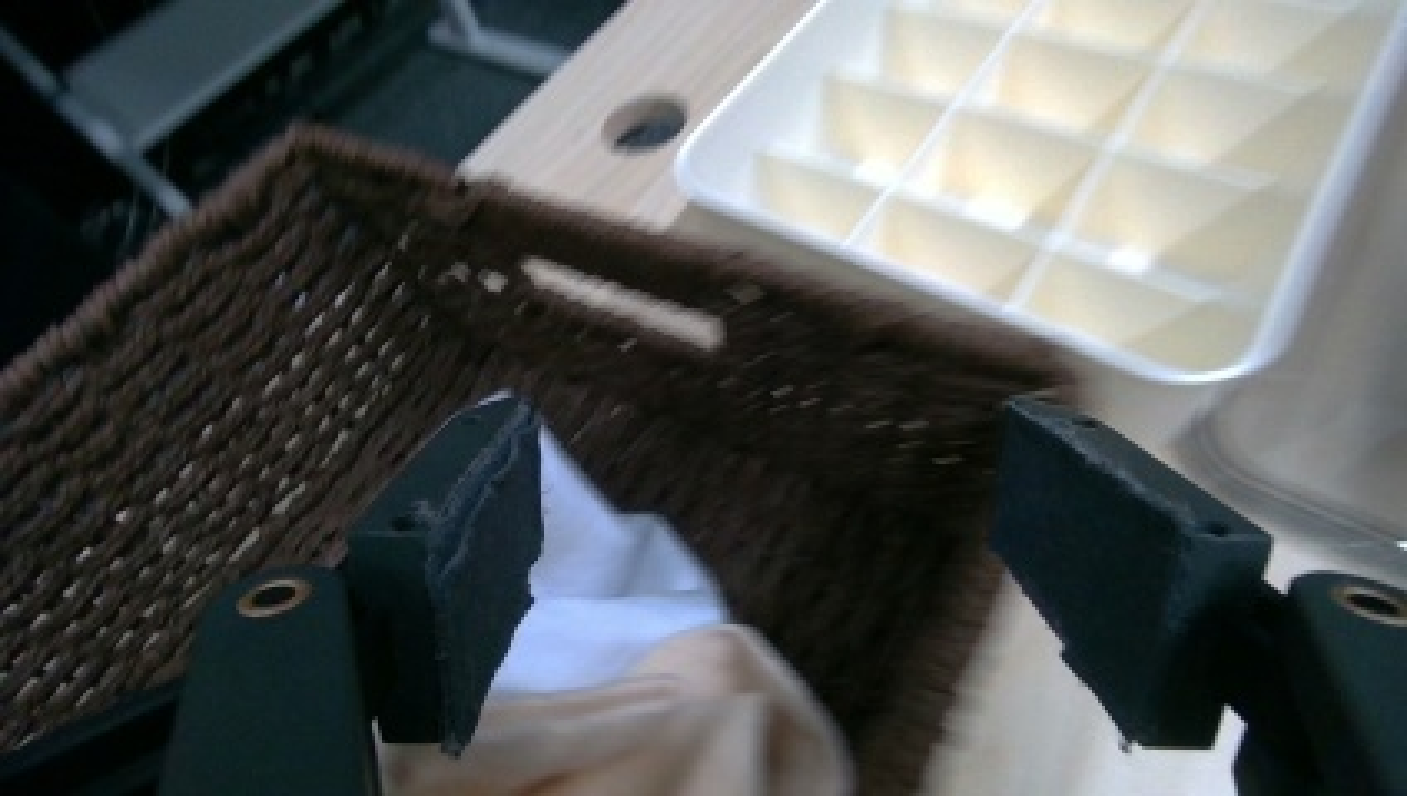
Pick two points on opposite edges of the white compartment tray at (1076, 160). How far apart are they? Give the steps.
Actual size: about 21.9 cm
Opposite edges: (685, 190), (1352, 190)
Size in pixels = 1352 - 685 = 667 px
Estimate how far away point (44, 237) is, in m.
1.021
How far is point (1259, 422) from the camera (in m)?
0.258
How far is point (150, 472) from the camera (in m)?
0.250
